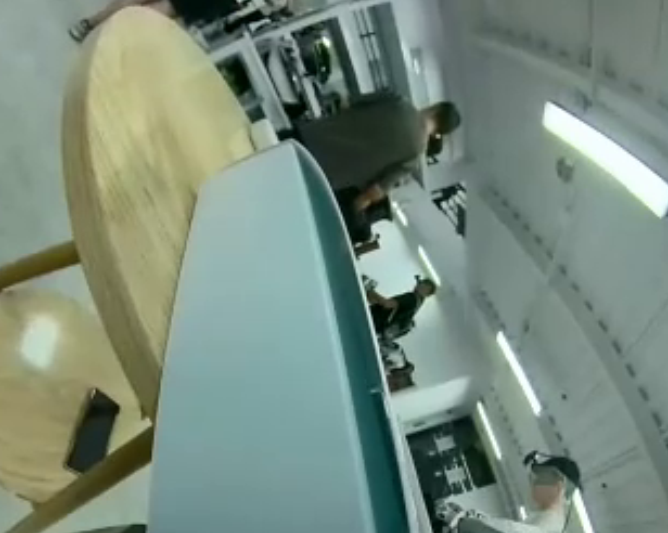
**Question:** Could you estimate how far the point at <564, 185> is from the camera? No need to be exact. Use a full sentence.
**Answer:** The point at <564, 185> sits 345cm from the camera.

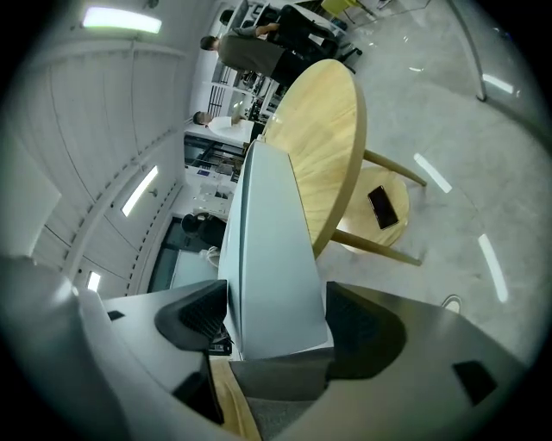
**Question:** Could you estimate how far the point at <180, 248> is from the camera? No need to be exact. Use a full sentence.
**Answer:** The point at <180, 248> sits 343cm from the camera.

